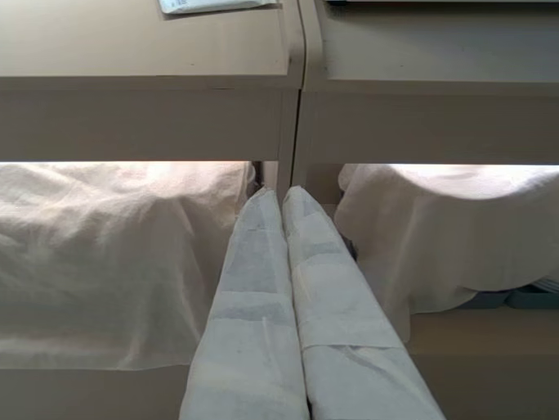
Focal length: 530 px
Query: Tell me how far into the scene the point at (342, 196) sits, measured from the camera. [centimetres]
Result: 91.0 cm
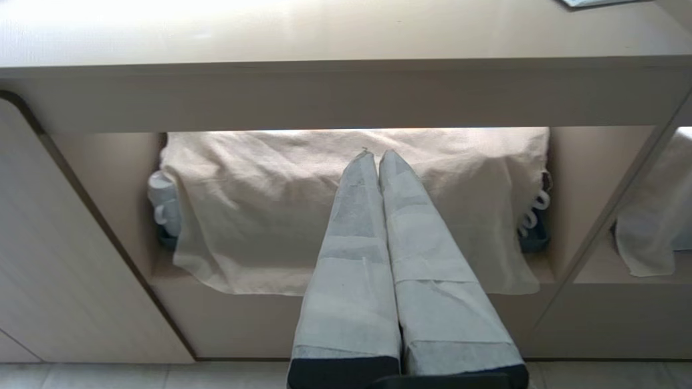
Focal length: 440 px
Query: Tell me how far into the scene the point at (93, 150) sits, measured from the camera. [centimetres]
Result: 66.2 cm
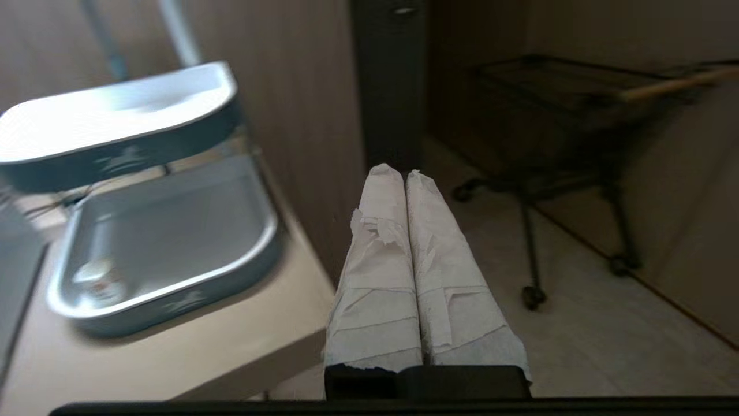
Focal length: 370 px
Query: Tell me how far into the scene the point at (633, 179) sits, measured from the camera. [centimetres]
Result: 149.5 cm
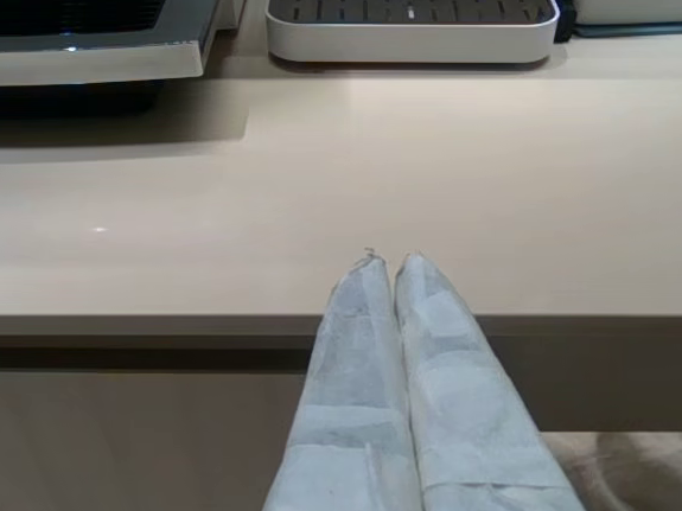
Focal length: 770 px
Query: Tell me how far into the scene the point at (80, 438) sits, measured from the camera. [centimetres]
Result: 40.4 cm
